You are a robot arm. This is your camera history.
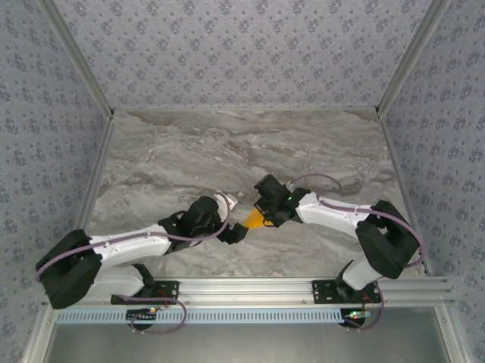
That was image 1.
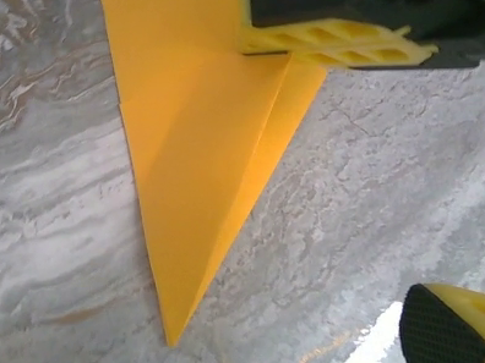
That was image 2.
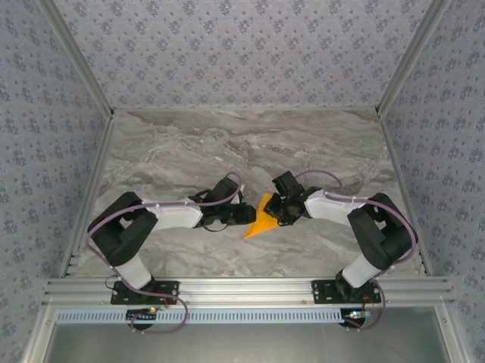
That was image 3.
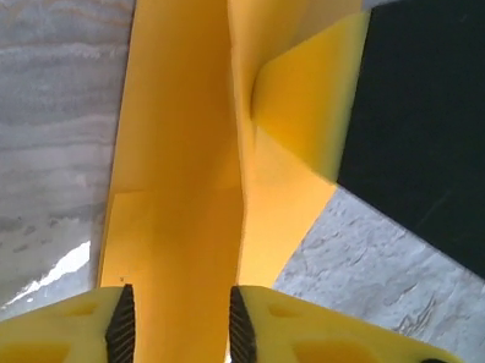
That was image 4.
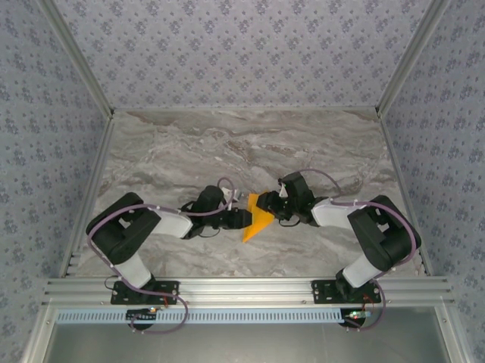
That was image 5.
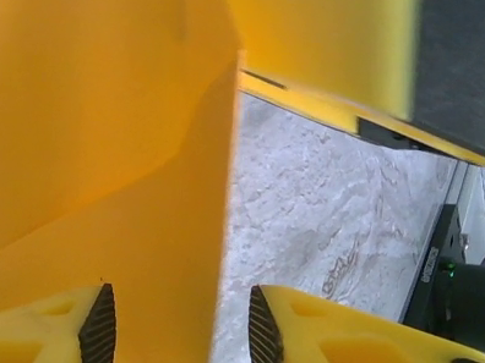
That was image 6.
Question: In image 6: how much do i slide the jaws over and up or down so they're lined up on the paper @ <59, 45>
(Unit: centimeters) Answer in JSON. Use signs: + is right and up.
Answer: {"right_cm": -2.9, "up_cm": 4.1}

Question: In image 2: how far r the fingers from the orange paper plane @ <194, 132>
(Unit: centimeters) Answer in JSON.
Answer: {"result_cm": 8.9}

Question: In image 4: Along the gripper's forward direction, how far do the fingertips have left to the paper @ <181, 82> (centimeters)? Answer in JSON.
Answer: {"result_cm": 4.8}

